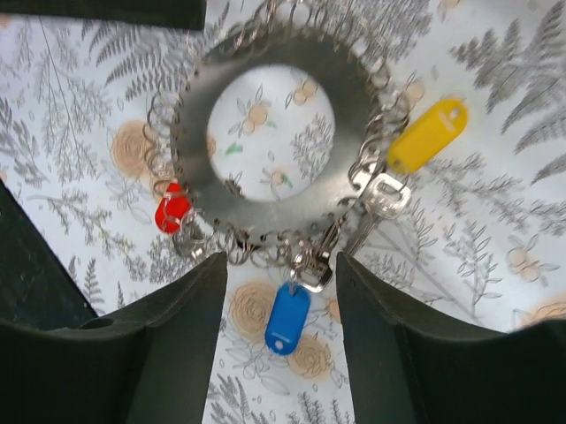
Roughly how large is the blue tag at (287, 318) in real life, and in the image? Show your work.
Physical size ~ 4.6 cm
Endpoints: (277, 354), (297, 284)
Size in the image = sqrt((297 - 277)**2 + (354 - 284)**2) = 73 px
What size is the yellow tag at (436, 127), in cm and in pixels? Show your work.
Physical size ~ 4.9 cm
Endpoints: (392, 168), (463, 104)
Size in the image = sqrt((463 - 392)**2 + (168 - 104)**2) = 96 px
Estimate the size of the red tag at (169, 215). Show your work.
Physical size ~ 3.2 cm
Endpoints: (163, 230), (182, 190)
Size in the image = sqrt((182 - 163)**2 + (230 - 190)**2) = 44 px
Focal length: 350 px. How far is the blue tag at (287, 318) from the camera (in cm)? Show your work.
Distance from the camera = focal length * physical size / size in the image = 350 * 4.6 / 73 = 22.1 cm
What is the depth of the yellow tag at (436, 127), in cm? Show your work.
Distance from the camera = focal length * physical size / size in the image = 350 * 4.9 / 96 = 17.9 cm
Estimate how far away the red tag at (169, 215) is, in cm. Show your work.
Distance from the camera = focal length * physical size / size in the image = 350 * 3.2 / 44 = 25.5 cm
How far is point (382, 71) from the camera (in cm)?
19.9
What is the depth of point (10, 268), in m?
0.297
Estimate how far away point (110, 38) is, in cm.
25.5
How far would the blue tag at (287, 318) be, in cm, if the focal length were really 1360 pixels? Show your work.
Distance from the camera = focal length * physical size / size in the image = 1360 * 4.6 / 73 = 85.7 cm
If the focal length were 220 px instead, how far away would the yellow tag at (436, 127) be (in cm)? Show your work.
Distance from the camera = focal length * physical size / size in the image = 220 * 4.9 / 96 = 11.2 cm
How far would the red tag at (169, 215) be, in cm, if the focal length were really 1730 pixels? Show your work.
Distance from the camera = focal length * physical size / size in the image = 1730 * 3.2 / 44 = 125.8 cm
